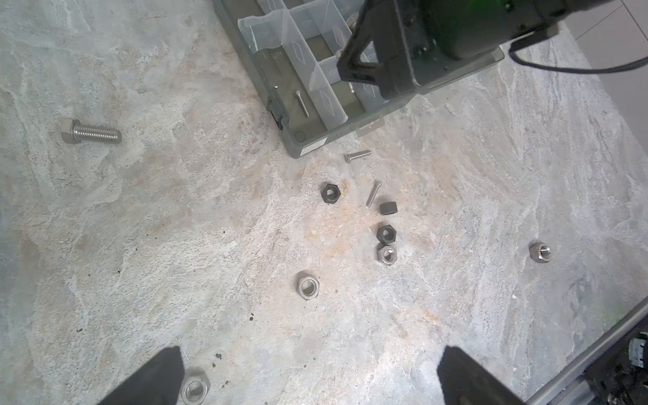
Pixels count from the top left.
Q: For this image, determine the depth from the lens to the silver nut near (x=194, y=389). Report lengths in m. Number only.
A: 0.266
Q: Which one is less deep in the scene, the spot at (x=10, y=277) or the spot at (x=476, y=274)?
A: spot at (x=10, y=277)
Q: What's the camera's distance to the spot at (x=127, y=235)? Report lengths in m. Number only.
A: 0.279
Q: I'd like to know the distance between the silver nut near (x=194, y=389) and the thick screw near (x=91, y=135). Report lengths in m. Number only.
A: 0.264
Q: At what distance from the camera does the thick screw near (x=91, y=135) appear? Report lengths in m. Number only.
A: 0.279
